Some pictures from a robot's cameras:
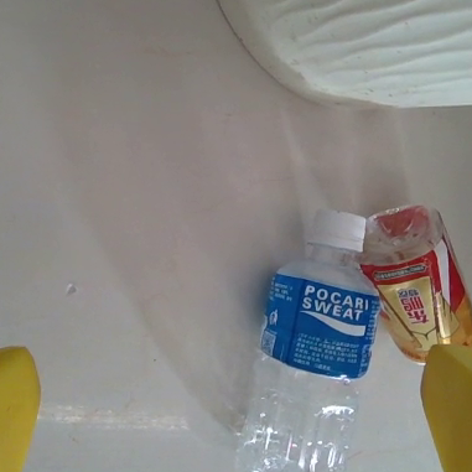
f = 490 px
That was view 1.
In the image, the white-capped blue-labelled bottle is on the right.
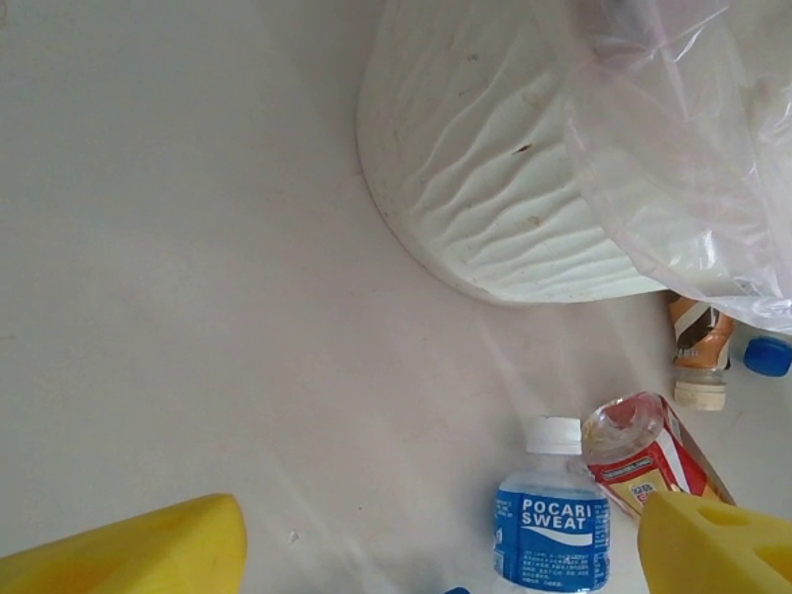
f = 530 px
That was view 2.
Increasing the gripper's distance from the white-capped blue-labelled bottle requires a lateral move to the left.
